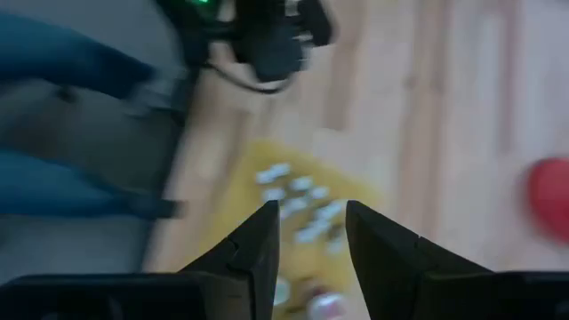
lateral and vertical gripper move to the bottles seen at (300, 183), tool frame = 10 millimeters right and 124 millimeters down
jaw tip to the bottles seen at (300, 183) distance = 316 millimeters
